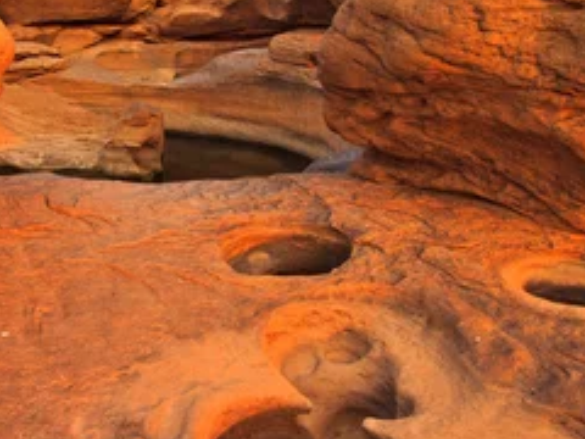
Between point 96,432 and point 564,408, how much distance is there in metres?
1.87

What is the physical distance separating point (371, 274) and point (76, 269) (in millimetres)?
1625

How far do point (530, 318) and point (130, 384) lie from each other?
1904 millimetres

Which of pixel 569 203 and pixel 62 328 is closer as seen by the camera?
pixel 62 328

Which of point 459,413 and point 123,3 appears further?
point 123,3

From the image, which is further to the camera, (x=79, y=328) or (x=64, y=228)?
(x=64, y=228)

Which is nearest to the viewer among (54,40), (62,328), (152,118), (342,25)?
(62,328)

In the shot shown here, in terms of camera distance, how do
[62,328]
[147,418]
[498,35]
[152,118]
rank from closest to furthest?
[147,418]
[62,328]
[498,35]
[152,118]

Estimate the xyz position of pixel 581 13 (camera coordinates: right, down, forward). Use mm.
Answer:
(1561, -1120, 4515)

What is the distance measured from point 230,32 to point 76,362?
1099 centimetres

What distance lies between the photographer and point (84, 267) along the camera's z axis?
15.2ft

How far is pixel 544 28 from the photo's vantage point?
15.3 feet

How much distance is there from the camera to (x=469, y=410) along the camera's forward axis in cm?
365

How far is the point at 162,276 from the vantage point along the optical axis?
4.56m

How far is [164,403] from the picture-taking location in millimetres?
3457

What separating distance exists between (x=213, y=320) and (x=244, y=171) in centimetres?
787

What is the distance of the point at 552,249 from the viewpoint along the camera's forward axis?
16.1ft

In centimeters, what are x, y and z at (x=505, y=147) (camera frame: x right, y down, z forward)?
(134, -46, 530)

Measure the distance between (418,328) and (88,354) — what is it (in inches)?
64.0

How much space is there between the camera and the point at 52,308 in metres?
4.16

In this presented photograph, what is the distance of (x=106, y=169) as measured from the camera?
11.3m

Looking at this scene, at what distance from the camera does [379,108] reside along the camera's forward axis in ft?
19.4

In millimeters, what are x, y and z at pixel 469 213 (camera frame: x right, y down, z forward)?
(1129, -48, 5425)
